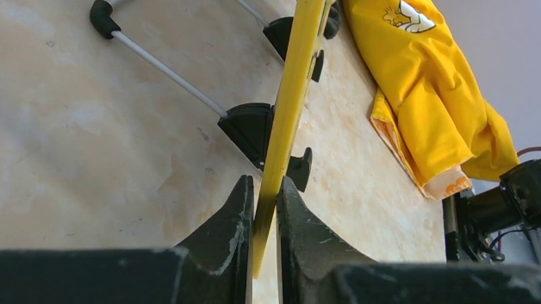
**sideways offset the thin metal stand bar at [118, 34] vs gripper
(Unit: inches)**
left 3 inches

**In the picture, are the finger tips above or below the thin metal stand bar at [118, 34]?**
below

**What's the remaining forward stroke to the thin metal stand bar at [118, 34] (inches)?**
4 inches

